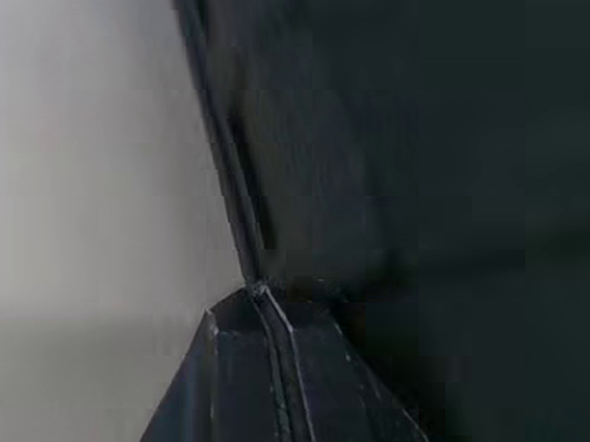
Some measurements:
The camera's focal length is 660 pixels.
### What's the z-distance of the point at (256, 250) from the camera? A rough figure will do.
Approx. 10 centimetres.

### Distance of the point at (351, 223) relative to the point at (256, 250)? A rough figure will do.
Approx. 2 centimetres.

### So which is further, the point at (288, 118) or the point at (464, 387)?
The point at (288, 118).

